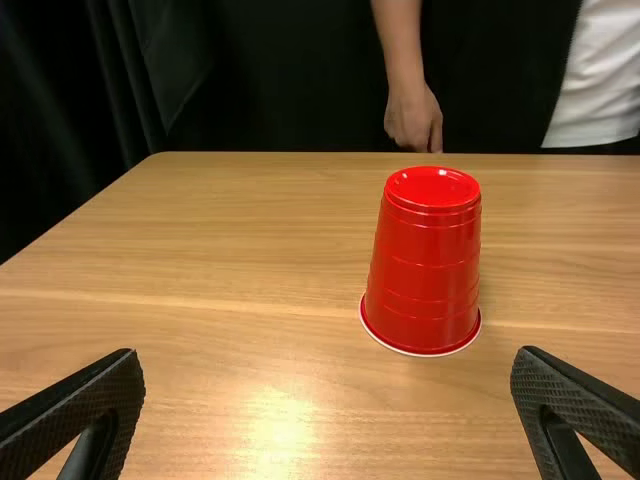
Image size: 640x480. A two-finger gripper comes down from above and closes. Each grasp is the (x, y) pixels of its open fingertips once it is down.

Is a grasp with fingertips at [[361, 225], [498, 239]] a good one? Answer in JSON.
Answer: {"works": true}

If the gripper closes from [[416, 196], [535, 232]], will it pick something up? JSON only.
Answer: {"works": false, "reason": "slips"}

